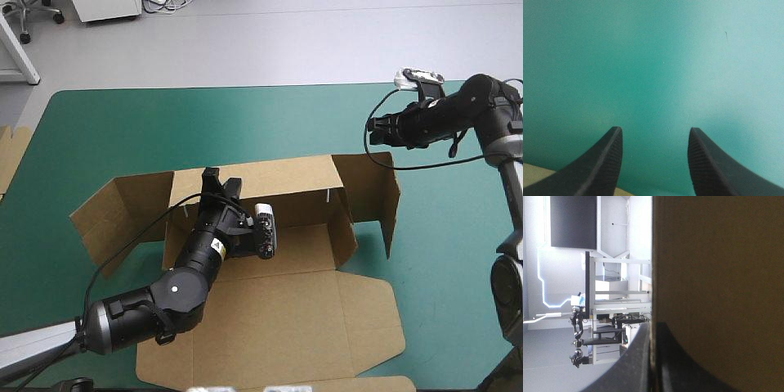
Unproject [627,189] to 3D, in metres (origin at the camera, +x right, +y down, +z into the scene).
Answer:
(-0.039, 0.148, 0.298)

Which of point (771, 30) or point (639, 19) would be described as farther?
point (639, 19)

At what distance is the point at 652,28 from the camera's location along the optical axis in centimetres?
32.0

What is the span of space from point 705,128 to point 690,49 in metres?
0.113

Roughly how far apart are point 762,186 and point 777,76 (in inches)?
8.88

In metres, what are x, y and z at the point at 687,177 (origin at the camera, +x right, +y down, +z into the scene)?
(0.047, 0.119, 0.272)

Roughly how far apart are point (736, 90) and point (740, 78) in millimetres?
16

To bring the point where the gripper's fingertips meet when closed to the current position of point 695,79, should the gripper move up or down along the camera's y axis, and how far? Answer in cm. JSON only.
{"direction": "up", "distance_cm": 4.5}

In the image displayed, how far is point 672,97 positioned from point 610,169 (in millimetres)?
207

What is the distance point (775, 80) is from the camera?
25.2cm

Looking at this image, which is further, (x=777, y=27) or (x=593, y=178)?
(x=777, y=27)

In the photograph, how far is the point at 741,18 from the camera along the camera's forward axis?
0.900 ft

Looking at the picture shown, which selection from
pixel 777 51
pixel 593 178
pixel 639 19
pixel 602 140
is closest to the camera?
pixel 593 178

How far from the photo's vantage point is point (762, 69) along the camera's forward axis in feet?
0.849

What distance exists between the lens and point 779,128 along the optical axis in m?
0.245

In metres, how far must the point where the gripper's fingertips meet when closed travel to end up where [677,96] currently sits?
0.175

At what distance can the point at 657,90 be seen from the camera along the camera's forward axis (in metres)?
0.304

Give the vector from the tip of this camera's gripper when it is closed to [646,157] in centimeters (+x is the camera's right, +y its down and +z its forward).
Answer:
(-1.1, 6.9, 17.3)

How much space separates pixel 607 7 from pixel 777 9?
10.29 inches

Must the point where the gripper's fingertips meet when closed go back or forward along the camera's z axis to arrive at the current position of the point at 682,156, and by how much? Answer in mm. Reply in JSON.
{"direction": "forward", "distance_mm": 156}

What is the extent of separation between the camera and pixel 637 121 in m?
0.309

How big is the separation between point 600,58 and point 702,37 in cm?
17.5

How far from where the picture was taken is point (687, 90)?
28.8cm

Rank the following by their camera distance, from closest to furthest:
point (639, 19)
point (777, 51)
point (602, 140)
point (602, 140) < point (777, 51) < point (639, 19)

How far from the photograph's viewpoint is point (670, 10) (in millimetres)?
312

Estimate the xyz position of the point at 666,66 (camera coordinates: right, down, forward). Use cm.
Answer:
(2.1, -3.3, 30.4)
